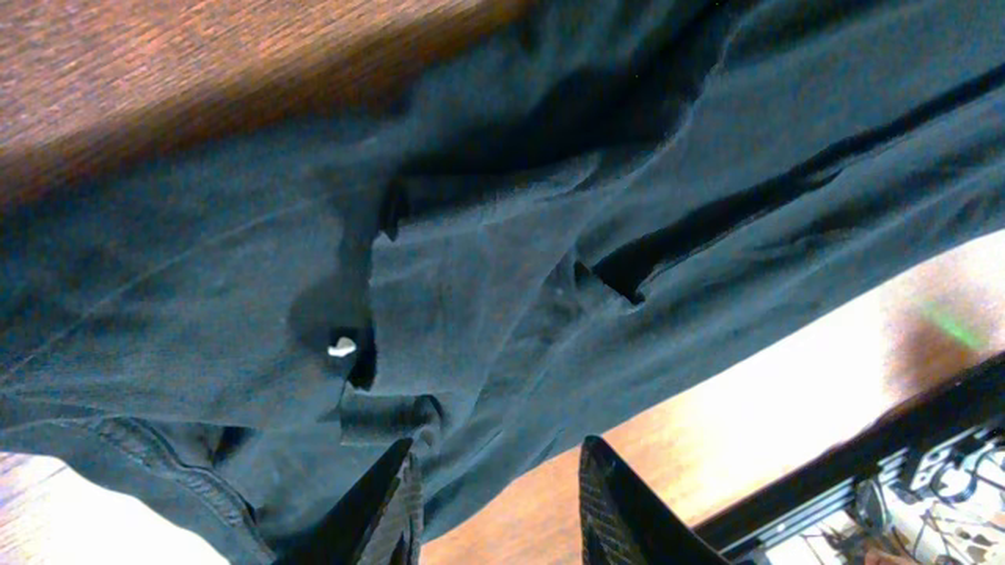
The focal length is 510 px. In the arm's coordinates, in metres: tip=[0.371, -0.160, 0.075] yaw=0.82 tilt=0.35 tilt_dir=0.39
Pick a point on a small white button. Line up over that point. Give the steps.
Small white button: at (343, 347)
Spot straight below the gripper: (432, 281)
Gap right in the image ~ -0.027 m
Gap up in the image ~ -0.022 m
Image right, in the arm's axes = (cos(yaw), sin(yaw)) = (cos(0.82), sin(0.82)) = (0.682, 0.731)
Image up, in the arm's axes = (-sin(yaw), cos(yaw)) = (-0.731, 0.682)
Move = gap right * image right + gap up * image up = -0.027 * (0.682, 0.731) + (-0.022) * (-0.731, 0.682) = (-0.002, -0.035) m
New position = tip + move = (0.371, -0.160) + (-0.002, -0.035) = (0.369, -0.195) m
Length of the move = sqrt((-0.002)**2 + (-0.035)**2) = 0.035 m
Already lined up (within 0.02 m)? 0.035 >= 0.02, so no
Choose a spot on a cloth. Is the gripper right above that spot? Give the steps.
Cloth: at (605, 253)
Spot straight below the gripper: (432, 281)
Gap right in the image ~ 0.067 m
Gap up in the image ~ -0.013 m (as if seen from straight overhead; perspective puts the point's pixel above the landing spot)
Image right, in the arm's axes = (cos(yaw), sin(yaw)) = (cos(0.82), sin(0.82)) = (0.682, 0.731)
Image up, in the arm's axes = (-sin(yaw), cos(yaw)) = (-0.731, 0.682)
Move = gap right * image right + gap up * image up = 0.067 * (0.682, 0.731) + (-0.013) * (-0.731, 0.682) = (0.055, 0.040) m
New position = tip + move = (0.371, -0.160) + (0.055, 0.040) = (0.426, -0.120) m
Length of the move = sqrt(0.055**2 + 0.040**2) = 0.068 m
Lined up (within 0.02 m)? 0.068 >= 0.02, so no
